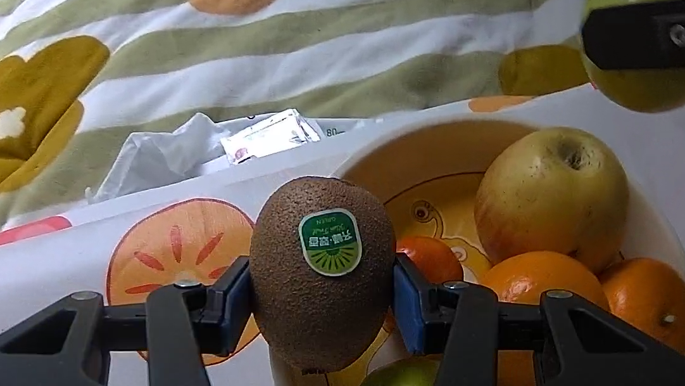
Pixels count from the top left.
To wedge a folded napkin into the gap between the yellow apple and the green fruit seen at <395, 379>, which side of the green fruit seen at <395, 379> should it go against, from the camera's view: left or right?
right
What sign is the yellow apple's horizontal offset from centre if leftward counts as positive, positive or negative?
negative
